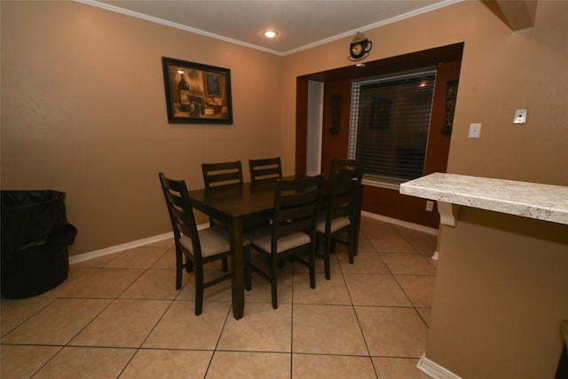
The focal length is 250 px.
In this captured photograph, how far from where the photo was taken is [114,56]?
7.73 ft

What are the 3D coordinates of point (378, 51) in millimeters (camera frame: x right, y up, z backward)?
(987, 1446, -2592)

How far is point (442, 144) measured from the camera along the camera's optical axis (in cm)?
296

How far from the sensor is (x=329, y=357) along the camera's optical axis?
4.70 feet

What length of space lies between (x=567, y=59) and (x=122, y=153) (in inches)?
144

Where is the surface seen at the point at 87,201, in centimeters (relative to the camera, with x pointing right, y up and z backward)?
(-191, -12, -241)

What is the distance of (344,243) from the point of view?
96.2 inches

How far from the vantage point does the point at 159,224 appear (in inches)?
114

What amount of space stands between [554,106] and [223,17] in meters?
2.81

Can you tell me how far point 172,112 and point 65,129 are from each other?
3.11 feet

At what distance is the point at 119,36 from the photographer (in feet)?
7.73

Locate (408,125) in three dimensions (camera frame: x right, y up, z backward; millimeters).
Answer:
(1646, 843, -3275)

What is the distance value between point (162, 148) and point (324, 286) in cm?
222

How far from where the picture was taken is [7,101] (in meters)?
1.95

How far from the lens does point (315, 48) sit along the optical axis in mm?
3156

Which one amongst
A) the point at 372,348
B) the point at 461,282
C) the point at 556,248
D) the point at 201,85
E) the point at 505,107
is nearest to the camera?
the point at 556,248

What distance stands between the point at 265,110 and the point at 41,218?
2.68 m

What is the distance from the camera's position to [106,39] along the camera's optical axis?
229 centimetres

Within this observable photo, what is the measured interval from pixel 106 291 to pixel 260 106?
108 inches

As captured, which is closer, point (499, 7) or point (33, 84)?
point (499, 7)

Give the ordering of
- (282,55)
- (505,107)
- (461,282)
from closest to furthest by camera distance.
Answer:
(461,282) → (505,107) → (282,55)

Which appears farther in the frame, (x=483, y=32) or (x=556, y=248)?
(x=483, y=32)

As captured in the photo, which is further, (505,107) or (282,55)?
(282,55)
